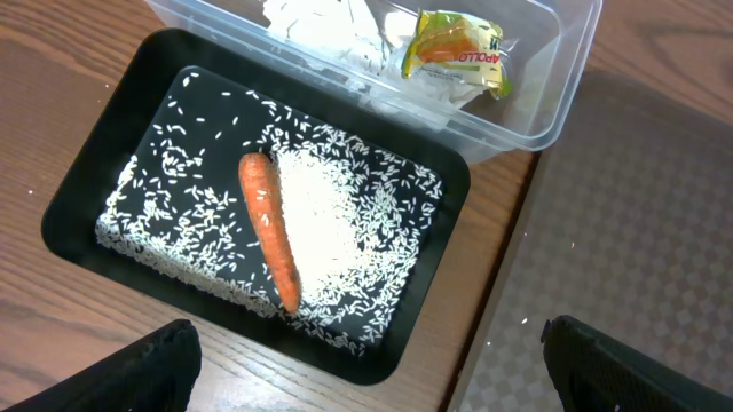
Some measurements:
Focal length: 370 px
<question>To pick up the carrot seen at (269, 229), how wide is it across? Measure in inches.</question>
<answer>0.9 in.</answer>
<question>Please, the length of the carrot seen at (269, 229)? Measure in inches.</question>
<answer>5.2 in.</answer>
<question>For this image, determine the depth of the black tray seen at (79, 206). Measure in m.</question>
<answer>0.281 m.</answer>
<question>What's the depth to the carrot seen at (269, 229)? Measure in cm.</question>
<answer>28.4 cm.</answer>
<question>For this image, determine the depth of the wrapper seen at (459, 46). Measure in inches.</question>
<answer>11.7 in.</answer>
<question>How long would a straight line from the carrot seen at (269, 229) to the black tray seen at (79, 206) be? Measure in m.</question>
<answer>0.146 m.</answer>
